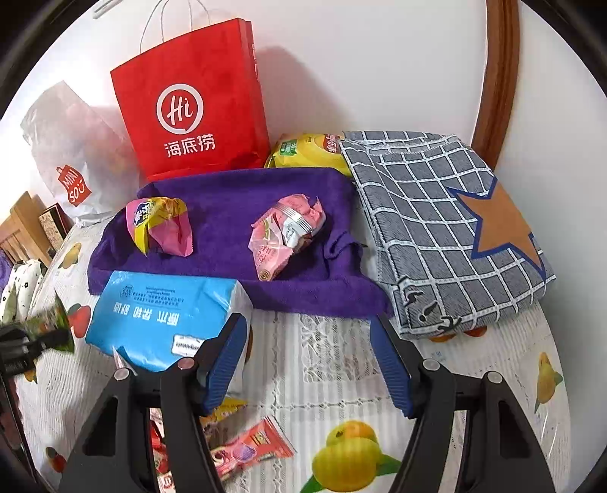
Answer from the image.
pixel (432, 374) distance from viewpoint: 0.061 meters
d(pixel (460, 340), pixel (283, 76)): 0.467 meters
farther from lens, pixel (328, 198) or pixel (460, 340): pixel (328, 198)
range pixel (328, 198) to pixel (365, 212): 0.056 meters
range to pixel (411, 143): 0.332 meters
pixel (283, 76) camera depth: 0.320 meters
